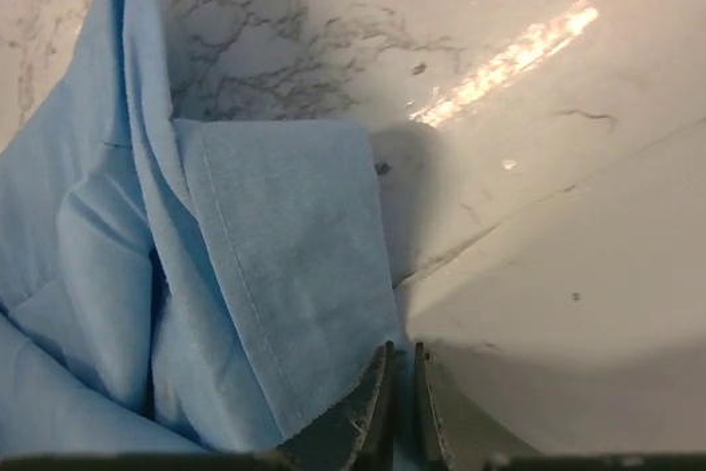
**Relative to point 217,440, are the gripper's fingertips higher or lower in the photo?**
The gripper's fingertips are higher in the photo.

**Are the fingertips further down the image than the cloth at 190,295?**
Yes.

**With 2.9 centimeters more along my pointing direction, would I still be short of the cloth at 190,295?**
No.

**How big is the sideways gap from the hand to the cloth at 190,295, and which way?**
Roughly 6.1 centimeters to the left.

